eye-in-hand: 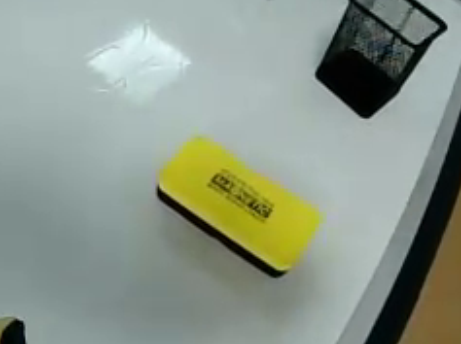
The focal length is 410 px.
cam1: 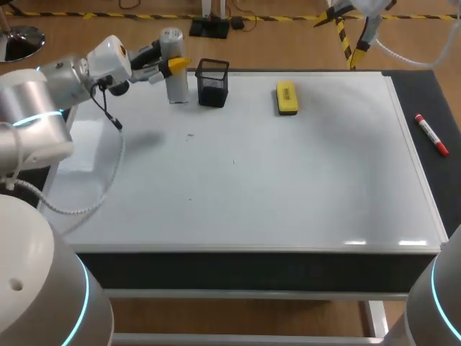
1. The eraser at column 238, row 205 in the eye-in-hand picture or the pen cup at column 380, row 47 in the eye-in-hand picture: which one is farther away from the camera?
the pen cup
